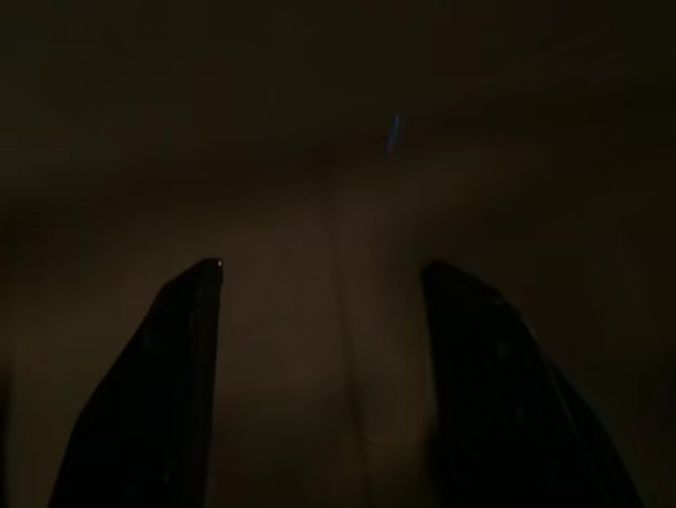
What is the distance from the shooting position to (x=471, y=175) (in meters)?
0.858

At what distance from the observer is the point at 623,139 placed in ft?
3.000

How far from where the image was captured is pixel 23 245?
79.6 centimetres

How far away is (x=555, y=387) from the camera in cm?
8.1

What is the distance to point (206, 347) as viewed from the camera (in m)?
0.089

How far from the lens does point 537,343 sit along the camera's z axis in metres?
0.087
